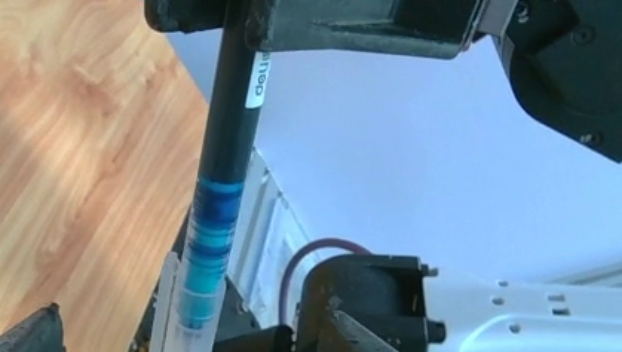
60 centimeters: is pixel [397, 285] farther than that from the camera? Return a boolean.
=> False
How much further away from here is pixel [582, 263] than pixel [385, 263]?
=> About 32.7 centimeters.
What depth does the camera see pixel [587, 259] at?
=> About 69.4 centimeters.
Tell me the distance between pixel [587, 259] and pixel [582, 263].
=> About 0.6 centimeters.
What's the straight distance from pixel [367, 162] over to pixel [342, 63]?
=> About 10.5 centimeters.
